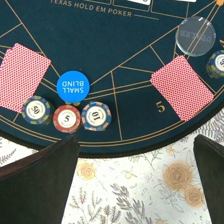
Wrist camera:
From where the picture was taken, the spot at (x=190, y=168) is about 30.4 centimeters away.
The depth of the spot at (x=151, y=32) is 32.1 centimeters.
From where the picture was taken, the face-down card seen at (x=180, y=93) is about 30.9 centimeters away.
